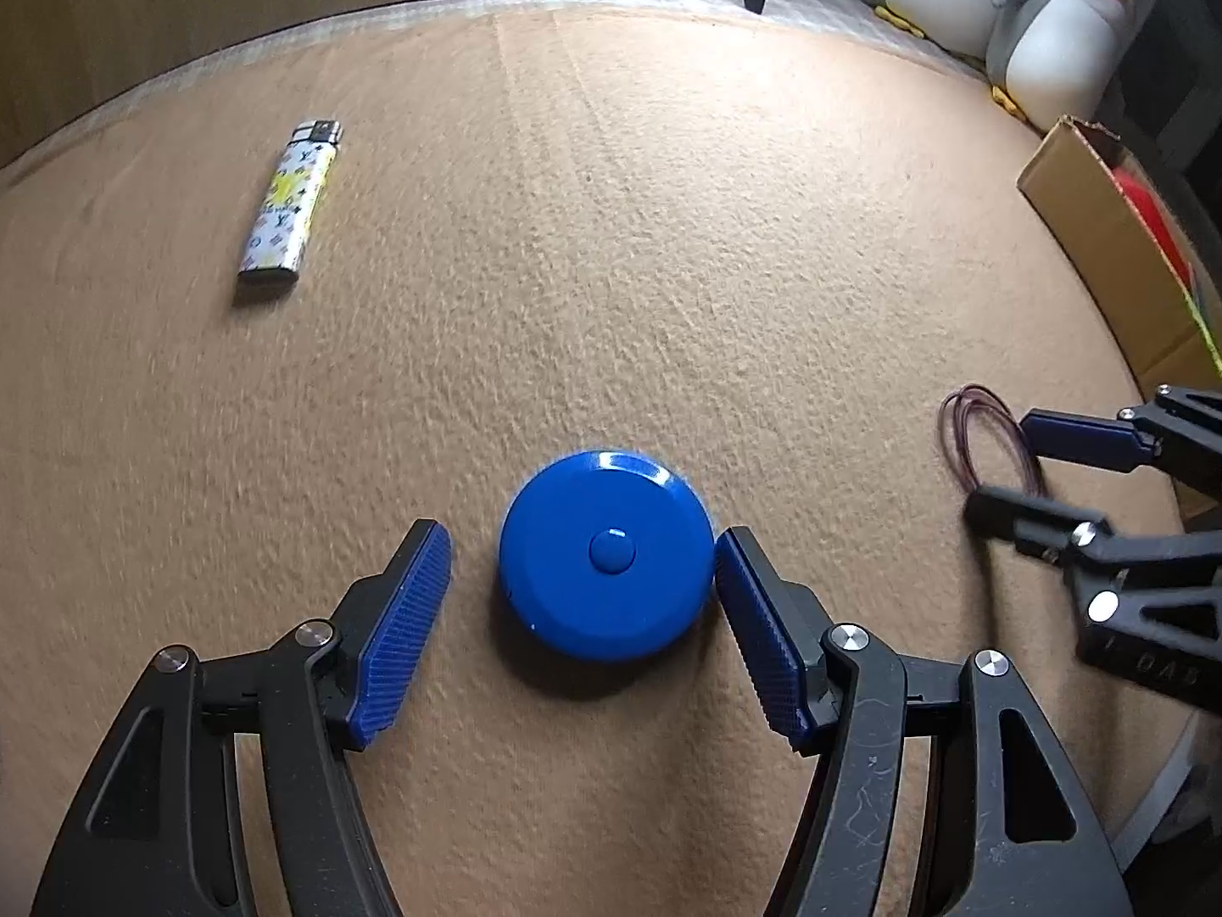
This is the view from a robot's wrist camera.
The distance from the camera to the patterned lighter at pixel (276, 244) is fourteen centimetres.
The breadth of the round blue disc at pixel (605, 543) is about five centimetres.
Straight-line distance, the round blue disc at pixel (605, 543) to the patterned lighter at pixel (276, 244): fourteen centimetres.
